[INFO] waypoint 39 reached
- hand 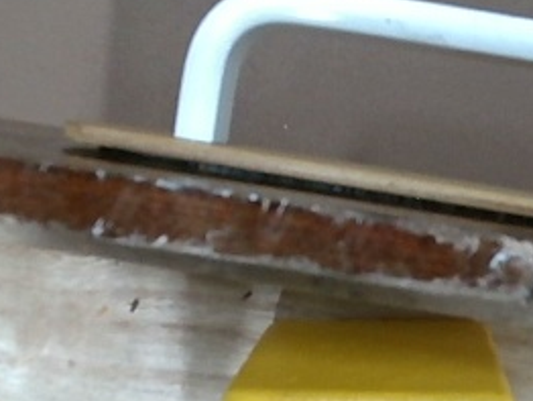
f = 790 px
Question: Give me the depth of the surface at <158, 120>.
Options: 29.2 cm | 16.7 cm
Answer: 29.2 cm

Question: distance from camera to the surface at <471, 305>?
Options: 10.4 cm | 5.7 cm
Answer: 10.4 cm

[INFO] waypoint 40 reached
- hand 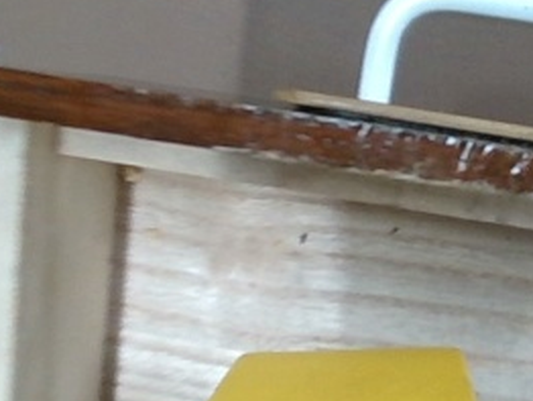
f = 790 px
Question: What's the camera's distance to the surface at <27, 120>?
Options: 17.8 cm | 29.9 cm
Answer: 17.8 cm

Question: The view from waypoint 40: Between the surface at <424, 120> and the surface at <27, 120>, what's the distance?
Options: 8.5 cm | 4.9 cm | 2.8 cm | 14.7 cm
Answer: 8.5 cm

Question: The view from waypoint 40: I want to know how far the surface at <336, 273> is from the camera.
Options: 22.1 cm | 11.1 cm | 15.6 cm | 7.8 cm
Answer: 22.1 cm

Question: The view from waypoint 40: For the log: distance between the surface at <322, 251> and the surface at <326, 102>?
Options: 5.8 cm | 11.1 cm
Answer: 5.8 cm

